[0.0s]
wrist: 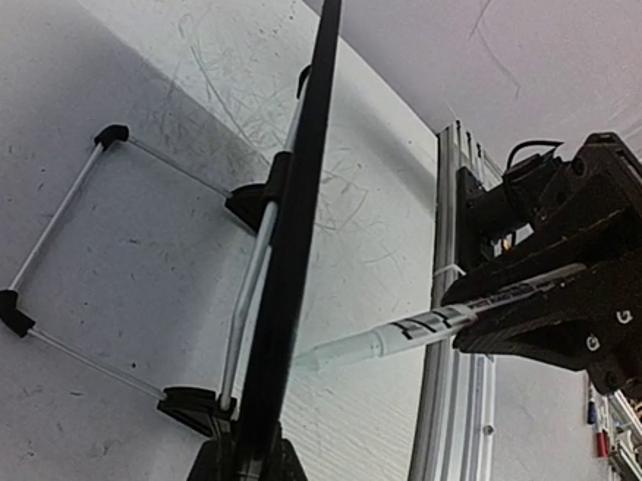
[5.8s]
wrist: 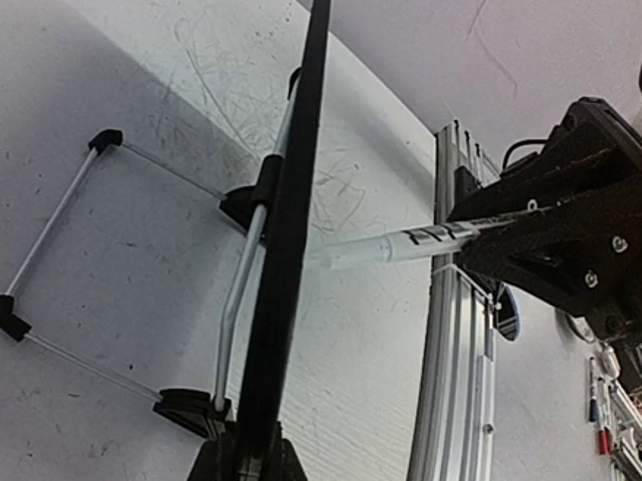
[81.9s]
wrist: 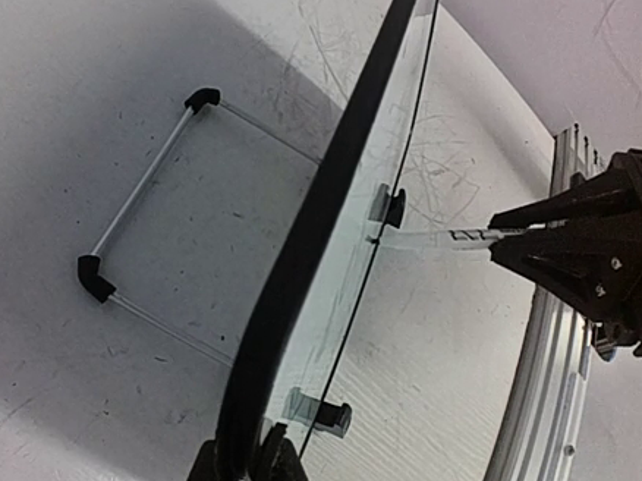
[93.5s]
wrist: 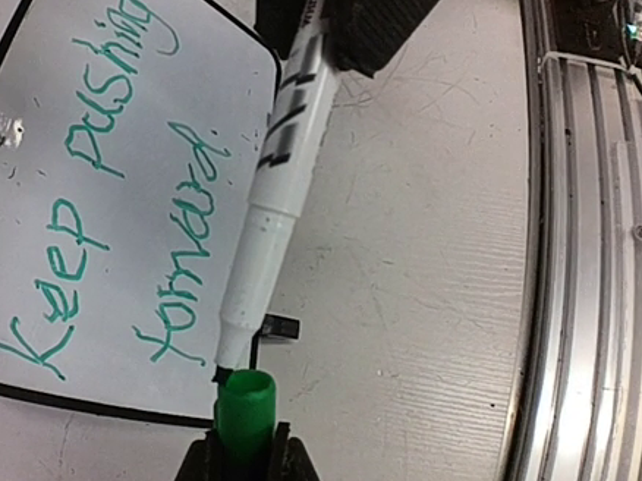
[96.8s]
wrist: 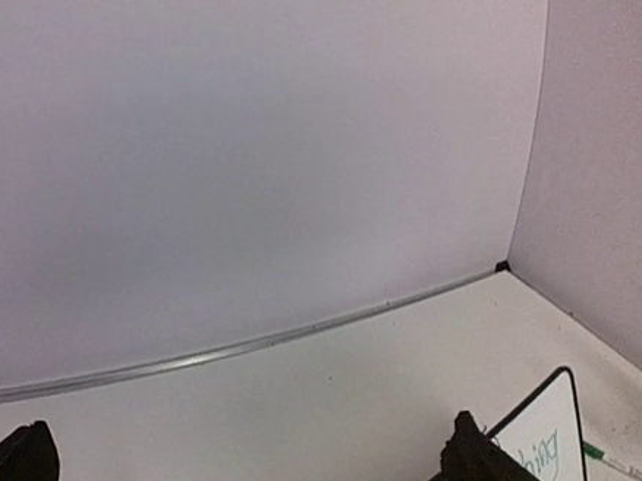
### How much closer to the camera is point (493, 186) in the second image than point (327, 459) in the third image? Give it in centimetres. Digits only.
9.9

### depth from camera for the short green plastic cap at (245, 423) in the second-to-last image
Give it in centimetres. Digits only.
8.6

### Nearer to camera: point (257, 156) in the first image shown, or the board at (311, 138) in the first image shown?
board at (311, 138) in the first image shown

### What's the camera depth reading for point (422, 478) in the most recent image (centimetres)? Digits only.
56.2

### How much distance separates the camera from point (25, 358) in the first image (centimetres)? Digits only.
21.3

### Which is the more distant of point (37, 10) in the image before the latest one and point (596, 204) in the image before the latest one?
point (596, 204) in the image before the latest one

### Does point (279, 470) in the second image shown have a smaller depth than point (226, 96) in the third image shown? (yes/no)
yes

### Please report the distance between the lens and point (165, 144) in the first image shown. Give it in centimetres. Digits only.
34.1

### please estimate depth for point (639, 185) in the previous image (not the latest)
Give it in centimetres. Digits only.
35.4

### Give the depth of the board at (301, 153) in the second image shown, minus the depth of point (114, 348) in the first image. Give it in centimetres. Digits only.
-15.6

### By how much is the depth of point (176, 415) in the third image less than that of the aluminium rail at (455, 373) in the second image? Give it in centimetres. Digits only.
22.0

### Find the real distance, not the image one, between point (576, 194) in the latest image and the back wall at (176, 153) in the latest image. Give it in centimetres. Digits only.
69.7

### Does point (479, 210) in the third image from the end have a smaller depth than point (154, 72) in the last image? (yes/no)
yes

